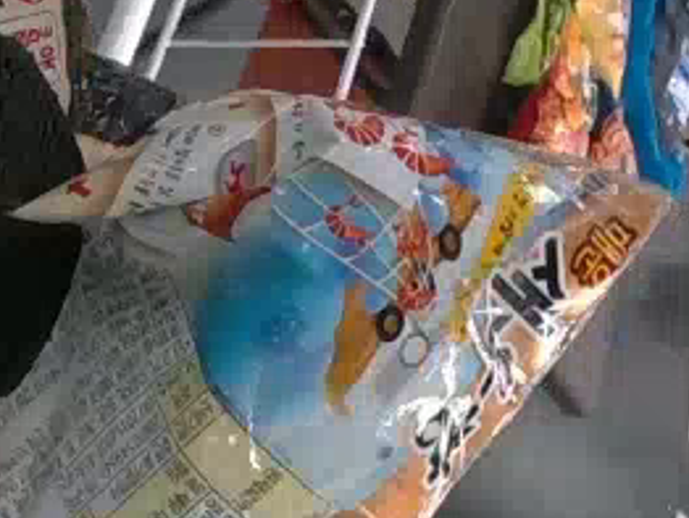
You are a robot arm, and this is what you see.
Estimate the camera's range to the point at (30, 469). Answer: 0.147 metres
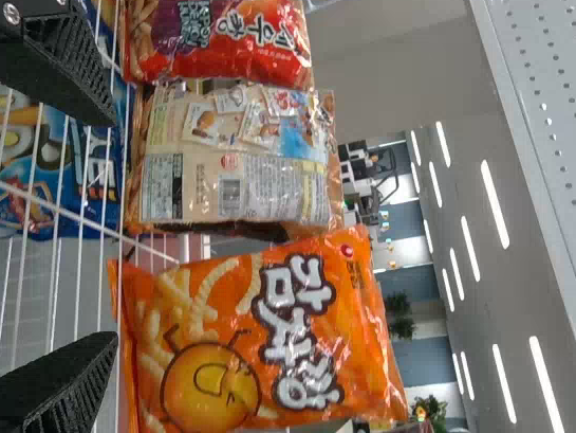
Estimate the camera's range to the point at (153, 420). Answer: 0.295 metres
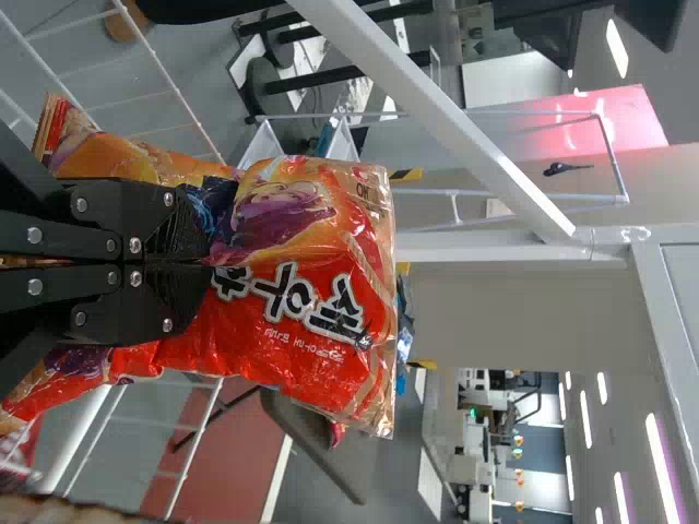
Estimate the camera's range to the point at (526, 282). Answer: 1.611 metres
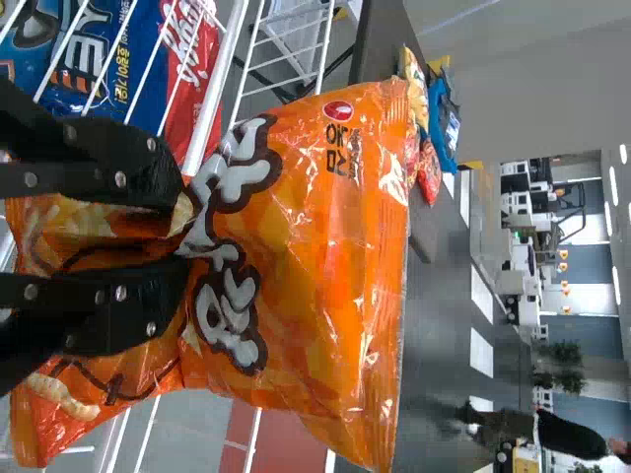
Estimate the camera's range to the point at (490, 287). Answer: 6.473 metres
